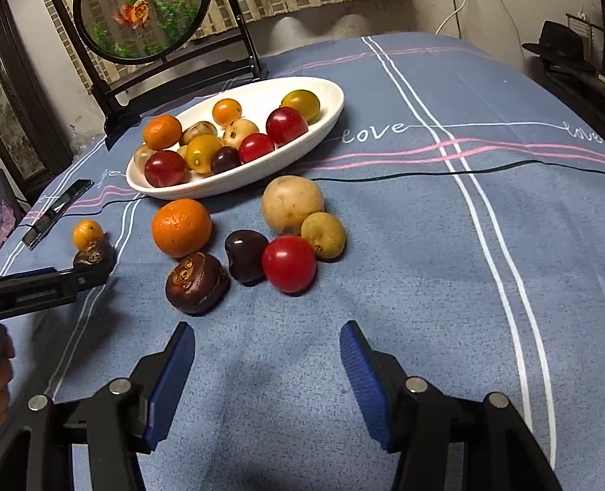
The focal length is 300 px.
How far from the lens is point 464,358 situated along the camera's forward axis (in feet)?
0.39

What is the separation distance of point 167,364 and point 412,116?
11.39 inches

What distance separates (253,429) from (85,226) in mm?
250

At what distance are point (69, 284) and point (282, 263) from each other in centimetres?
13.4

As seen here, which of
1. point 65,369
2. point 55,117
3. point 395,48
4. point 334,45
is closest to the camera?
point 65,369

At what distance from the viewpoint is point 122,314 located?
0.619 feet

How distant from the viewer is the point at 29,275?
12.7 cm

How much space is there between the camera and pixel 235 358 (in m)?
0.15

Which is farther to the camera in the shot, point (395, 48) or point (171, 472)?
point (395, 48)

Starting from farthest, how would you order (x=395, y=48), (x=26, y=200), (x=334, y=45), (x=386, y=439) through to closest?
(x=26, y=200) > (x=334, y=45) > (x=395, y=48) > (x=386, y=439)

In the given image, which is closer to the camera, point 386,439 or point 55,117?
point 386,439

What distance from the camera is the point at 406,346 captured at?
13.1 cm

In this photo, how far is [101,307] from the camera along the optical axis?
19.8 cm

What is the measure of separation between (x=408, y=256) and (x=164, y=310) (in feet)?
0.52

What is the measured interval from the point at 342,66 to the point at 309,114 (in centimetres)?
20.5

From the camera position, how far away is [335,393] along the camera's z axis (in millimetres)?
123

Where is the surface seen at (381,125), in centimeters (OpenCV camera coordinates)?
(7.8, -11.5, 26.4)

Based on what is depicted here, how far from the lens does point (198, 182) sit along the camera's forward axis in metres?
0.21

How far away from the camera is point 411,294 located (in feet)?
0.49

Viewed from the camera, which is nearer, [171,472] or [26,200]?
[171,472]

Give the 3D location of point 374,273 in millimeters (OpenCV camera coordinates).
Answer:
(41, 16, 165)

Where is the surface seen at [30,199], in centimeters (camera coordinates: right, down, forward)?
(-176.8, -32.6, 132.8)

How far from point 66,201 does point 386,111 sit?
0.48 metres
